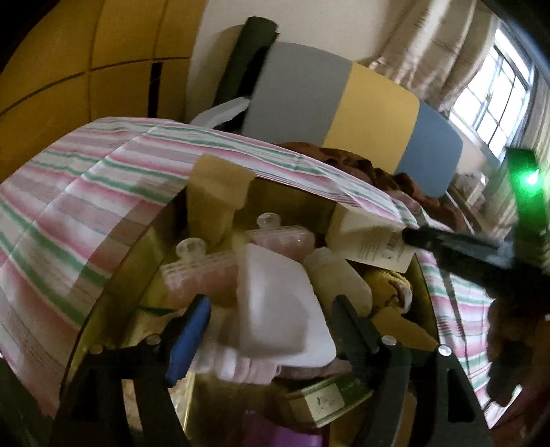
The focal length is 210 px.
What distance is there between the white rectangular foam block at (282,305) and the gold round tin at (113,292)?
about 4.5 inches

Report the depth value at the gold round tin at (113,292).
about 4.4 inches

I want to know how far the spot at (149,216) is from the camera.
about 8.7 inches

